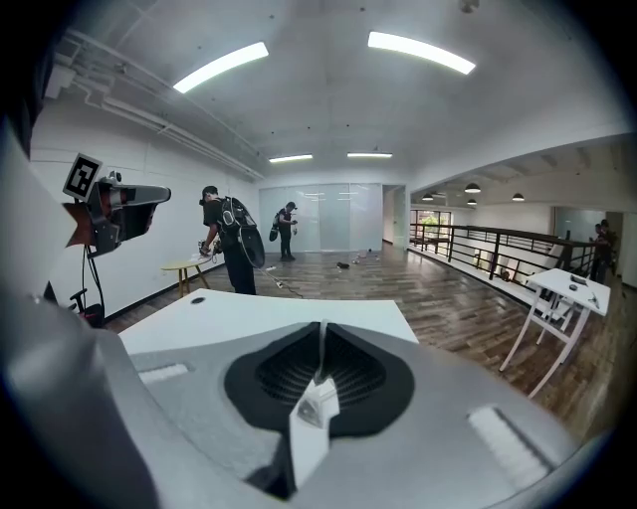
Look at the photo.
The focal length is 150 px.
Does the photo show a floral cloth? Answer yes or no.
no
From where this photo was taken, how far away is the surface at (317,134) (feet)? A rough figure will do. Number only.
11
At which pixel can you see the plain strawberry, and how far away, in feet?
plain strawberry not found
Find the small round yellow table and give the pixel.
(184,265)
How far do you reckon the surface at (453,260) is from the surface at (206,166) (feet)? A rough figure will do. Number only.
20
